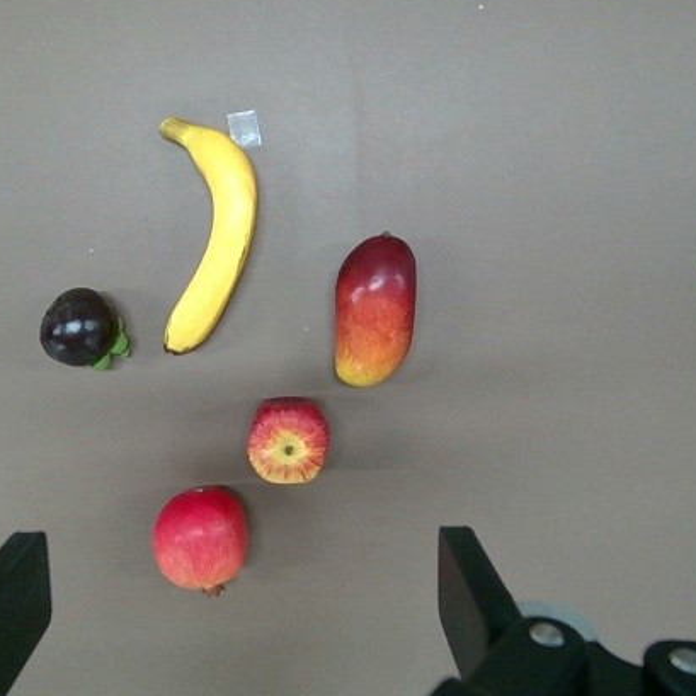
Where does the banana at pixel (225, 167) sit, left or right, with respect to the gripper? left
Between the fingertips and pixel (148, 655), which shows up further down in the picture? pixel (148, 655)
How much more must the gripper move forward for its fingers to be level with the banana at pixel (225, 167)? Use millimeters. about 364 mm
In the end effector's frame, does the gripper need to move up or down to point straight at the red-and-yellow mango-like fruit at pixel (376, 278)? up
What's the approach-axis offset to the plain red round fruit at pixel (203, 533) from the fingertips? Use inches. about 13.3 in
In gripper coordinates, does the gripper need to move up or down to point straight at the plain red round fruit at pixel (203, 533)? down
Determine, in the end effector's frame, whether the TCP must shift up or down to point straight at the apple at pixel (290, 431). down
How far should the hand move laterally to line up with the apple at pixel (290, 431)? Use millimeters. right by 10 mm
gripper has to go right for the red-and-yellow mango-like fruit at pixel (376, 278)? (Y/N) Y
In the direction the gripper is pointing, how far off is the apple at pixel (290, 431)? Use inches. about 13.2 in
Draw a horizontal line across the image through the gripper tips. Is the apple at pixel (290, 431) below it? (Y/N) N
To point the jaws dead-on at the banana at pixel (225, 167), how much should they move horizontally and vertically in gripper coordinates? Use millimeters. left by 40 mm / up by 130 mm
